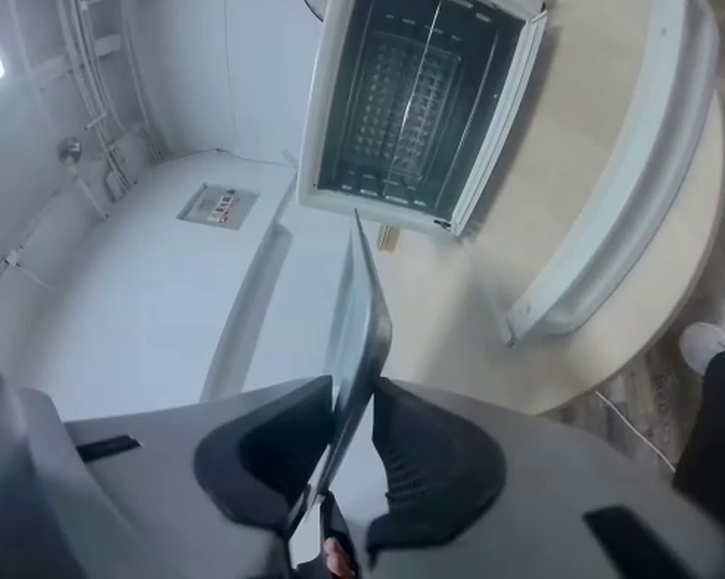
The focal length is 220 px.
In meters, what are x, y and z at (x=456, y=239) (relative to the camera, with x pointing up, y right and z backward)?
(0.087, 0.165, -0.370)

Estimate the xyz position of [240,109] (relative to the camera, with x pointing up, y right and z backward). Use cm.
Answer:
(151.5, -103.0, -139.5)

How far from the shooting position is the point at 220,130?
154.7 centimetres

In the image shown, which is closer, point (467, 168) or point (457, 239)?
point (467, 168)

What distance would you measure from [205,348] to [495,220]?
1353 mm

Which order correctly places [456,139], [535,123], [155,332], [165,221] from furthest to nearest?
[165,221] > [155,332] > [456,139] > [535,123]

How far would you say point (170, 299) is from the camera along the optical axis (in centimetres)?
110.1

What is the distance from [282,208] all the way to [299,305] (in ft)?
2.73

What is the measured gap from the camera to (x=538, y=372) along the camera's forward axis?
171mm

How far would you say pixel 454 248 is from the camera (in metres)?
0.37

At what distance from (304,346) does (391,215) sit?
3.849 ft

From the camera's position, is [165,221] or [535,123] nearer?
[535,123]

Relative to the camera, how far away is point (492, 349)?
239mm

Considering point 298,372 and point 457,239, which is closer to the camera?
point 457,239

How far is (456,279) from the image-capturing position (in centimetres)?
34.9

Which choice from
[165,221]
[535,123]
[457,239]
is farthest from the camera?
[165,221]

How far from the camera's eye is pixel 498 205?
26.1 cm

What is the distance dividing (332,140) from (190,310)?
1.32 meters

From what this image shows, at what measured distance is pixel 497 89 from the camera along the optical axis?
0.727 ft

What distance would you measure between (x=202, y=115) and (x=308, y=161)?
2.27 m

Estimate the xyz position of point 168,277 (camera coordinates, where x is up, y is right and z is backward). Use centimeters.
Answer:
(5.7, -124.8, -115.5)

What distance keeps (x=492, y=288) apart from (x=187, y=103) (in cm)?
260.9

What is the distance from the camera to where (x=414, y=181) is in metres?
0.34
